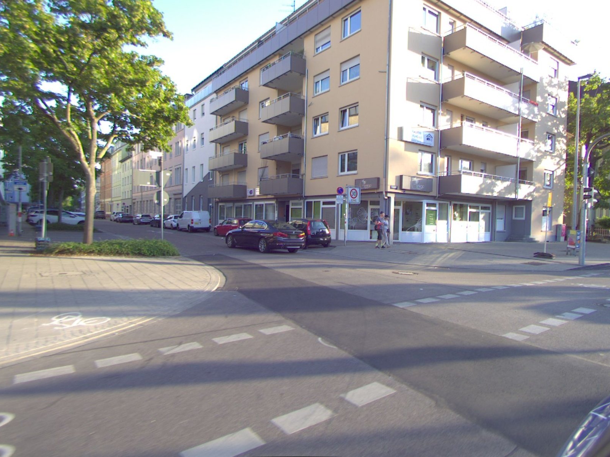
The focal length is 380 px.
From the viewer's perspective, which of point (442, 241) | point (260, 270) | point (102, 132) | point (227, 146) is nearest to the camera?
point (260, 270)

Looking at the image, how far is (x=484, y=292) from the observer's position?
8.12 m

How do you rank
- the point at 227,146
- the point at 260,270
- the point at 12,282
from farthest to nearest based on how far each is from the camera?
the point at 227,146 > the point at 260,270 > the point at 12,282

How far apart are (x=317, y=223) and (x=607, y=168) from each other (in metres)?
28.2

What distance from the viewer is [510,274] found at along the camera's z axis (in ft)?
38.3

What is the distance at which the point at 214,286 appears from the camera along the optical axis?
8.77 metres

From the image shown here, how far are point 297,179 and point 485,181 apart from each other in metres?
12.1

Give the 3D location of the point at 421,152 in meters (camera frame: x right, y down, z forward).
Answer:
(6.86, -4.35, 22.47)

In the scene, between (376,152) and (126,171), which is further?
(126,171)

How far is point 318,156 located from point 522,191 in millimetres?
14179

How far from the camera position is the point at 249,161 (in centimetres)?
3378

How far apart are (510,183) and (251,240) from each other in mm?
18208

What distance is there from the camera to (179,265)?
11.8m

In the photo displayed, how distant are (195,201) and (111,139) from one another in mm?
29467

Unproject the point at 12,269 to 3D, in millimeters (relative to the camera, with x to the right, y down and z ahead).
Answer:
(-7424, 987, 9481)

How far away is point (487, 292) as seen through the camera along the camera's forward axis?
26.5 ft

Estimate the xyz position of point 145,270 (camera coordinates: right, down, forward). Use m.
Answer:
(-4.43, 1.12, 10.39)

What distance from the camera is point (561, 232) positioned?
30.3 m

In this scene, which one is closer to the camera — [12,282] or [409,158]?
[12,282]

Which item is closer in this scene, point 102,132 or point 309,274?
point 309,274

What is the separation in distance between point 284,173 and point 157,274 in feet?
70.3

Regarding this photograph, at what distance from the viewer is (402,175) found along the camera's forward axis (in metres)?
21.2

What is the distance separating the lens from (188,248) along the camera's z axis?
17.8 m
